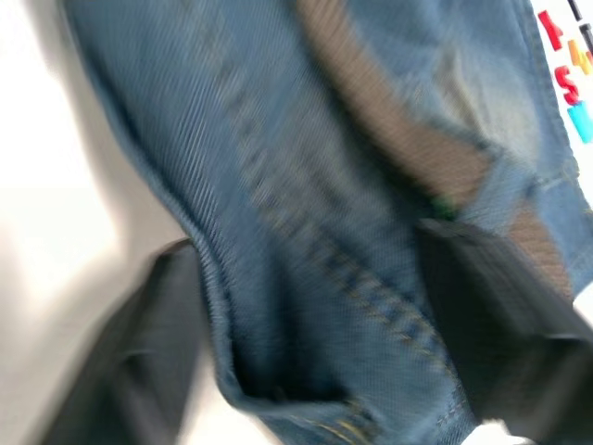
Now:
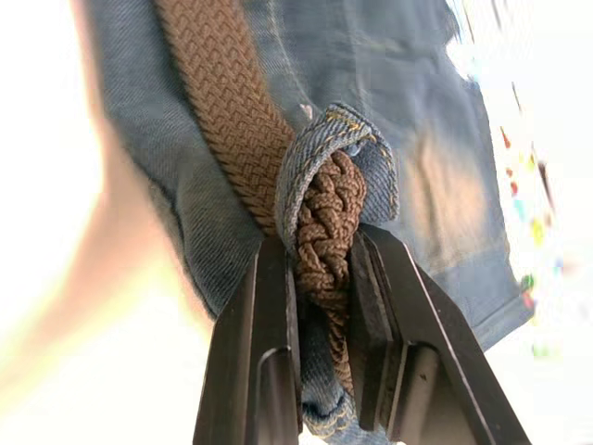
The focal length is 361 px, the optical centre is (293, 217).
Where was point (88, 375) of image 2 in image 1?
out of view
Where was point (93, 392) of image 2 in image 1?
out of view
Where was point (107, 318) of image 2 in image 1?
out of view
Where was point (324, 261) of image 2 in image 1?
moved
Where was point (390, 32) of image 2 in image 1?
out of view
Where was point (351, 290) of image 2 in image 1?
on the gripper
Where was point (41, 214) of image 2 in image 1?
out of view
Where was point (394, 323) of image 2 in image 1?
on the gripper
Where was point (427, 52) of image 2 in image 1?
out of view
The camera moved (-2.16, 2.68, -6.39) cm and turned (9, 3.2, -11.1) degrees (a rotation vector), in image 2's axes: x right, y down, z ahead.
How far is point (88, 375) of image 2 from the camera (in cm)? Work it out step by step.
In image 1: out of view, so can't triangulate
Estimated depth ≈ 10.2 cm
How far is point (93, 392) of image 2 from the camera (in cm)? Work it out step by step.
In image 1: out of view, so can't triangulate
Estimated depth ≈ 10.2 cm
